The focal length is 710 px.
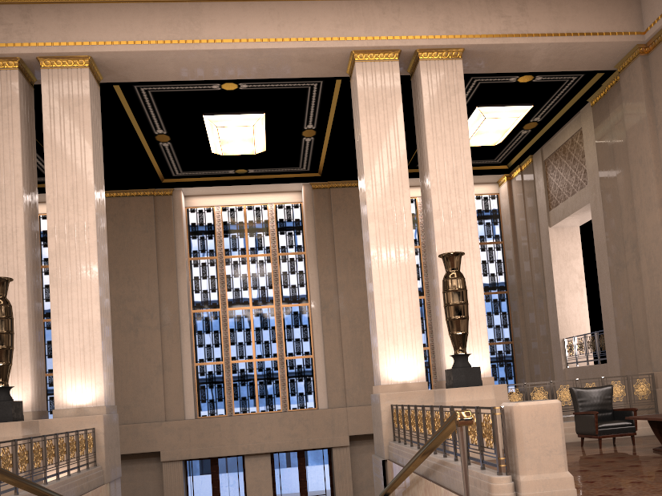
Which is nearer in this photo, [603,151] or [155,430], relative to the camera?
[603,151]

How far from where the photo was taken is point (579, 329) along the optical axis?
52.0ft

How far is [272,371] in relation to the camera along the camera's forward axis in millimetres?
17652

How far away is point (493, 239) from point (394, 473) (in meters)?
10.7

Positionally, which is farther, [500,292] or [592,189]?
[500,292]

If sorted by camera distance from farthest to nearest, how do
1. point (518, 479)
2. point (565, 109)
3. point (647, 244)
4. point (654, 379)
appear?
point (565, 109) → point (647, 244) → point (654, 379) → point (518, 479)

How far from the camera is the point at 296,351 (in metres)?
17.8

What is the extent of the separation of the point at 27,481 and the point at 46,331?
477 inches

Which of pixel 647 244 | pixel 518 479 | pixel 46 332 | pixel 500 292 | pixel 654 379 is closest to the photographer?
pixel 518 479

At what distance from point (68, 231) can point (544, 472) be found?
26.1 ft

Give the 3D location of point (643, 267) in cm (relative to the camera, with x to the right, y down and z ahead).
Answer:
(530, 32, 1188)

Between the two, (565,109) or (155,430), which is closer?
(565,109)

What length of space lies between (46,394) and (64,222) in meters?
8.12

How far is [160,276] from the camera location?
17311 millimetres

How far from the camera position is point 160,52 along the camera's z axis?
36.8 feet

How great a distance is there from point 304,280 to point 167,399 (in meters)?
4.52

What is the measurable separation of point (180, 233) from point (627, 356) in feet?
34.9

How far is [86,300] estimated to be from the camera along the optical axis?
10.4 metres

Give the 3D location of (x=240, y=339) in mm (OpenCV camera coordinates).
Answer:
(-2278, 2306, 17754)

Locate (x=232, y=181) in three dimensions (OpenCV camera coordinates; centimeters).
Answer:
(-240, -160, 1774)

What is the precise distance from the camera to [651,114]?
11.8 metres

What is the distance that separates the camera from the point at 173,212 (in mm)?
17719

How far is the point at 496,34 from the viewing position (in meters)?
11.7
